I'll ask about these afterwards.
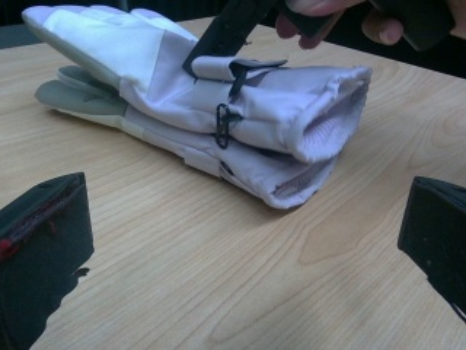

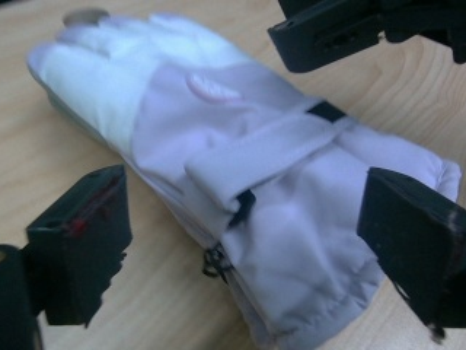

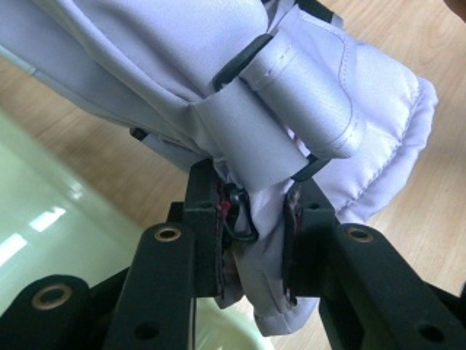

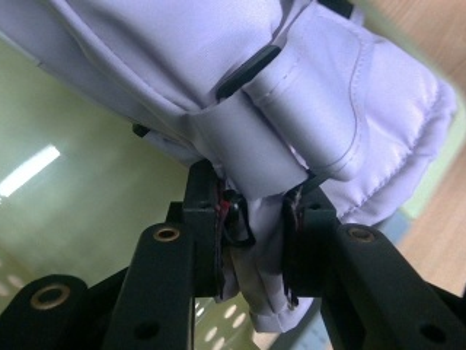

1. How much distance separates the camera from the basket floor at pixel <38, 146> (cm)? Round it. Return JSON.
{"result_cm": 17}
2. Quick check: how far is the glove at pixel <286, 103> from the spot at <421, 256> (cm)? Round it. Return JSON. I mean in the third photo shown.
{"result_cm": 26}
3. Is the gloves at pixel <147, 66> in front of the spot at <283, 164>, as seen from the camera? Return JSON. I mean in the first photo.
{"result": false}
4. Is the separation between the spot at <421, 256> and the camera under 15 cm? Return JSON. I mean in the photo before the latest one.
{"result": false}
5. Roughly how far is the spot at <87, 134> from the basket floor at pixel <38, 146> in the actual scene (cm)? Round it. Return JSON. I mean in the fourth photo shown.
{"result_cm": 3}
